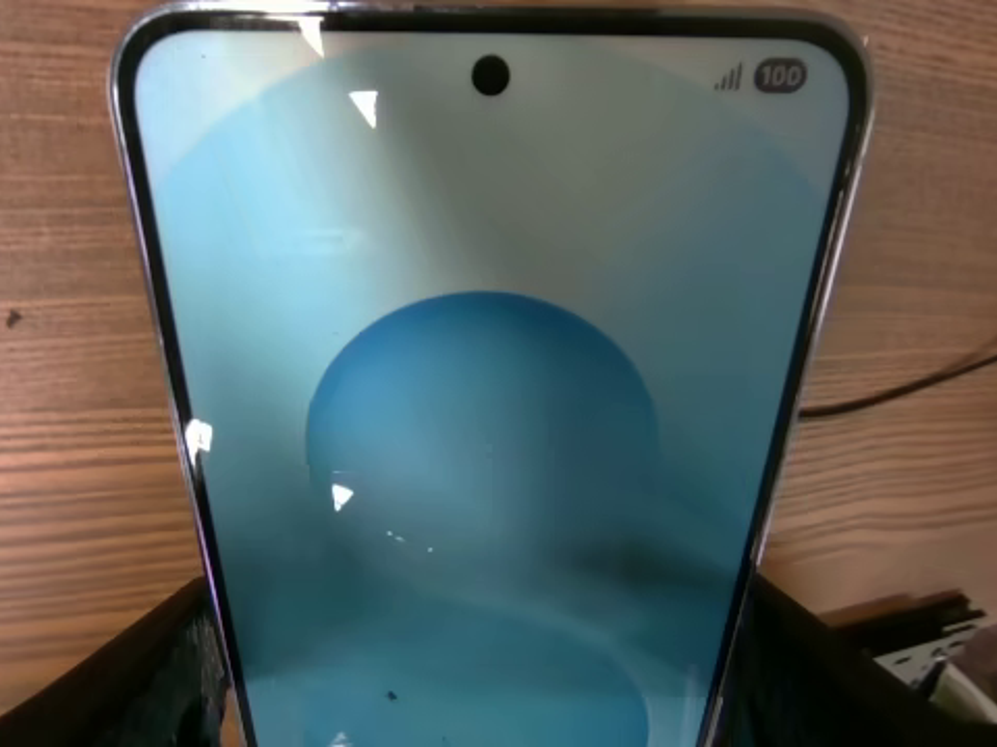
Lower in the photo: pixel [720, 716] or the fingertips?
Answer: pixel [720, 716]
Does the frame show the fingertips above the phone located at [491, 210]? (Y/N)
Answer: N
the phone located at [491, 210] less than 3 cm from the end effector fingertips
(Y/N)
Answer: N
